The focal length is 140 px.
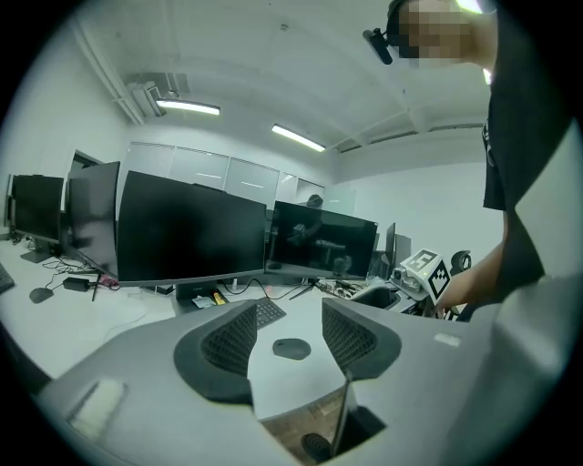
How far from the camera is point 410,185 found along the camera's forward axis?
6.928 ft

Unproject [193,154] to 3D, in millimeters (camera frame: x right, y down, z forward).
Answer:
(-2050, -1644, 2286)

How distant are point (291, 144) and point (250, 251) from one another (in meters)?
3.514

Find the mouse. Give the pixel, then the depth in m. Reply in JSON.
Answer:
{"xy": [292, 348], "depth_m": 0.333}

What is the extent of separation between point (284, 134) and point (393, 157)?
2413mm

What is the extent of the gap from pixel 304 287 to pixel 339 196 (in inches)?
126.36

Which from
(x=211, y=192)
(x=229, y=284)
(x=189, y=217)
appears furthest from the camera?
(x=229, y=284)

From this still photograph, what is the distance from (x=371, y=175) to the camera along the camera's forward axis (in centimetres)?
286.6

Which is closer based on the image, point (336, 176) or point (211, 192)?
point (211, 192)

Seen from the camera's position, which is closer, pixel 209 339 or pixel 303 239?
pixel 209 339

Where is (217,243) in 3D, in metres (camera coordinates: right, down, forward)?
(-0.267, 0.039, 0.458)

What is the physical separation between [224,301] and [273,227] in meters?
0.394

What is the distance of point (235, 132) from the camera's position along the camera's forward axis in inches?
101.13

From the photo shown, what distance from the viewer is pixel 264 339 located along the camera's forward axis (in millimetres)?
362

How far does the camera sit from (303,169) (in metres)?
3.433

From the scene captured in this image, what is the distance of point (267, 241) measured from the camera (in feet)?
2.147

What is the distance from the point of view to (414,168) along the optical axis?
2042 millimetres

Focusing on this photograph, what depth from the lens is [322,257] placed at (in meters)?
0.713
